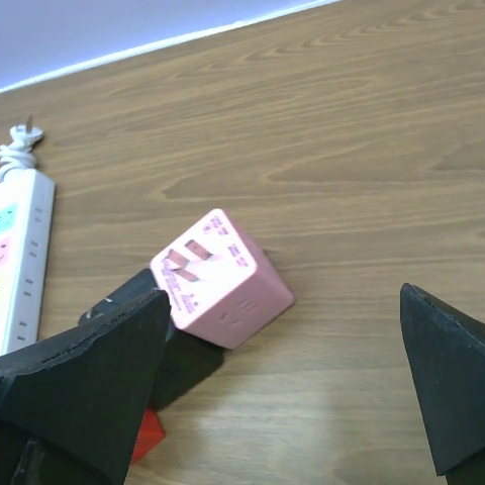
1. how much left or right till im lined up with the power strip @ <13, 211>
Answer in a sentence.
The off-center distance of the power strip @ <13, 211> from the gripper centerline is 27.3 centimetres left.
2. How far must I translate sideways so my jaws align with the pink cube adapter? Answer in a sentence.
Centering the tool tip on the pink cube adapter calls for a sideways translation of 3.4 centimetres left.
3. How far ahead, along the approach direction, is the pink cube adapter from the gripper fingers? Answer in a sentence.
Moving straight along its axis, the tool tip reaches the level of the pink cube adapter after 4.4 centimetres.
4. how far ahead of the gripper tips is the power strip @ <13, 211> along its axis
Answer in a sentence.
In the pointing direction, the distance still to close between the jaws and the power strip @ <13, 211> is 19.5 centimetres.
